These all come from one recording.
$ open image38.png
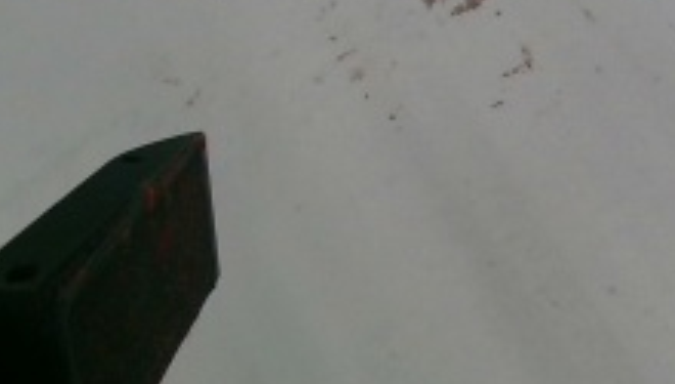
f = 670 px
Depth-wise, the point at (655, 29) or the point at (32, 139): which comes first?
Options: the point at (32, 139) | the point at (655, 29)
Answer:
the point at (655, 29)
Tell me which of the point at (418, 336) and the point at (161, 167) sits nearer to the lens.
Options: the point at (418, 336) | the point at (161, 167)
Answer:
the point at (161, 167)
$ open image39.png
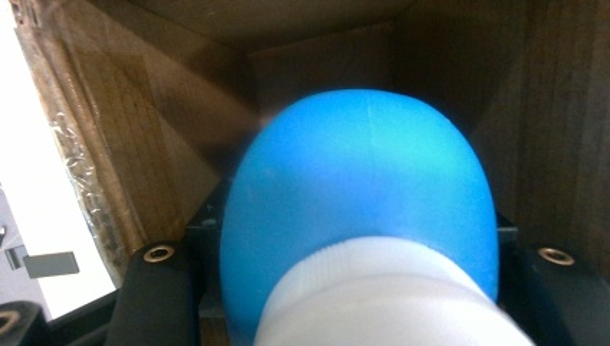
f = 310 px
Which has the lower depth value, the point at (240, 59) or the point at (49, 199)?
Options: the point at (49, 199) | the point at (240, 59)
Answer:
the point at (240, 59)
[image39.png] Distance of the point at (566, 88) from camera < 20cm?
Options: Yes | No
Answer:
Yes
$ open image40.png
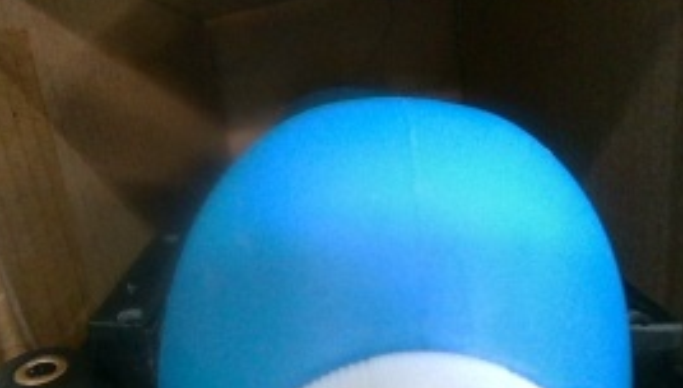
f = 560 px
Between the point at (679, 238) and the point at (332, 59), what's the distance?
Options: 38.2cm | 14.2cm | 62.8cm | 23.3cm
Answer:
14.2cm
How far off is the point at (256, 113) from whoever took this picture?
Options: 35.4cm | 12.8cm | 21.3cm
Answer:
21.3cm
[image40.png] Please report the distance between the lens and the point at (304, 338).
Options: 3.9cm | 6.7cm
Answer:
6.7cm
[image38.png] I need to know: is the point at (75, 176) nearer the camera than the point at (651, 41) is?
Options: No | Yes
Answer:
No
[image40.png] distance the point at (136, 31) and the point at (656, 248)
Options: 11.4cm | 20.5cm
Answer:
11.4cm
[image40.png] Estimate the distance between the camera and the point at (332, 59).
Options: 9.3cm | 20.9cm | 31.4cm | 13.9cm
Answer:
20.9cm
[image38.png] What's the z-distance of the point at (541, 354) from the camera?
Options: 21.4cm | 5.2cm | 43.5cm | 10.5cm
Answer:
21.4cm
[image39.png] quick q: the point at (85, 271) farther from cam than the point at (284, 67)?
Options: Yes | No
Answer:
Yes
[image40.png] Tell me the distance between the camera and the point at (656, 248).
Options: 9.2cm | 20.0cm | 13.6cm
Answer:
9.2cm
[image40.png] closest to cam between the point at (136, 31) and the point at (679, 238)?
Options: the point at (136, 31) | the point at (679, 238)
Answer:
the point at (679, 238)
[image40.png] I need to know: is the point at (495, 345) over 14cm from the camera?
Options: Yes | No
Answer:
No
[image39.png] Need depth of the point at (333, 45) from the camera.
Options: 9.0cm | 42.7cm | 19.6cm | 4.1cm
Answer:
19.6cm
